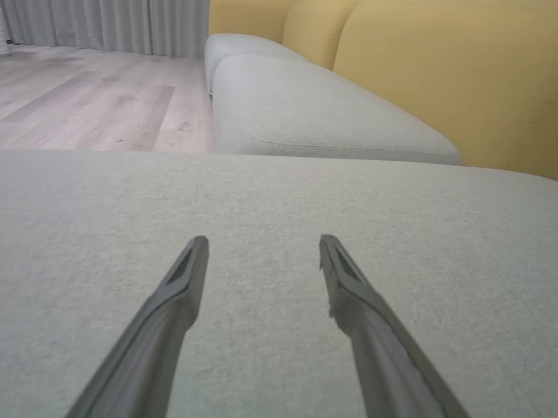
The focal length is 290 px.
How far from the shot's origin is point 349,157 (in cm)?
61.4

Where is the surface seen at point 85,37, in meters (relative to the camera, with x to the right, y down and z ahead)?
(-2.086, -1.865, 2.938)

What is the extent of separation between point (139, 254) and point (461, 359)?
0.229 meters

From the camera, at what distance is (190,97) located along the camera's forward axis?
1.909 metres

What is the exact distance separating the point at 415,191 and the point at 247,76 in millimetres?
758

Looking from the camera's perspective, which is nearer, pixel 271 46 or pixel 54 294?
pixel 54 294

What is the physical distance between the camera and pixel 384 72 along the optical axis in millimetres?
1098

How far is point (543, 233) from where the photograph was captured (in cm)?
32.1

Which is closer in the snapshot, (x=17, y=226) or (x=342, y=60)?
(x=17, y=226)

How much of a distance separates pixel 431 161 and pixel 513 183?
0.739 feet

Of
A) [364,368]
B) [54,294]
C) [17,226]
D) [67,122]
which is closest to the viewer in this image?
[364,368]

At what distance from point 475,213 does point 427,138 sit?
42.4 centimetres

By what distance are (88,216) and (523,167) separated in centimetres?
84.6

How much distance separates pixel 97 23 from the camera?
2.899 m

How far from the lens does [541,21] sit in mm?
600

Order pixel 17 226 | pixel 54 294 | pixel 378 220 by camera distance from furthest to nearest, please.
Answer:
pixel 378 220 → pixel 17 226 → pixel 54 294

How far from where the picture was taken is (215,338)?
0.161 metres

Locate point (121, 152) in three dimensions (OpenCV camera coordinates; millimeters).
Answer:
(-205, -74, 359)

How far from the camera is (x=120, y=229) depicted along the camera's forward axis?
0.223 m

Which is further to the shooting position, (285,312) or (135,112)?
(135,112)

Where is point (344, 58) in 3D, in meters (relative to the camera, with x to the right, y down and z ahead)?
(0.318, -0.729, 1.414)

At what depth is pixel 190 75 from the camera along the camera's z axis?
2488 millimetres

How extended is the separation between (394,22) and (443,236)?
108.2 centimetres
